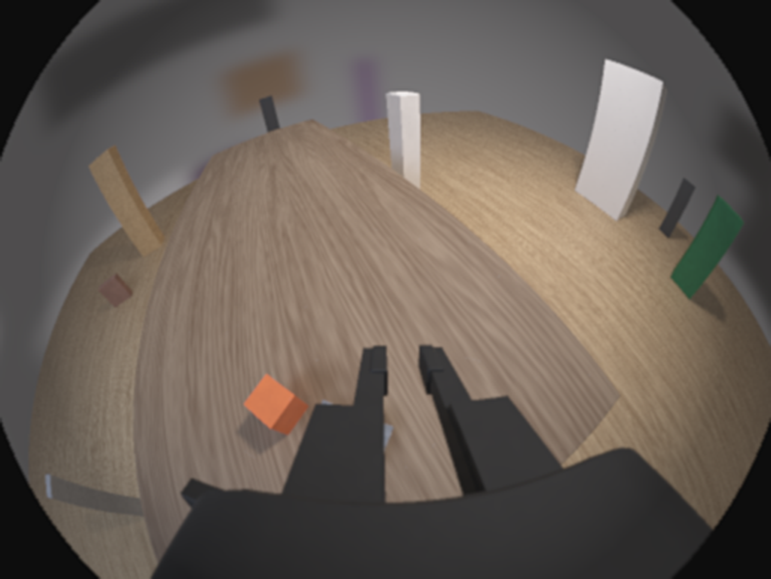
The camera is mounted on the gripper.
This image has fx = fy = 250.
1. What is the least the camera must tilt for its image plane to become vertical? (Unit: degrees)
~50 degrees.
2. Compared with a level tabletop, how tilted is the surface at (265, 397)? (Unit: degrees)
~0 degrees.
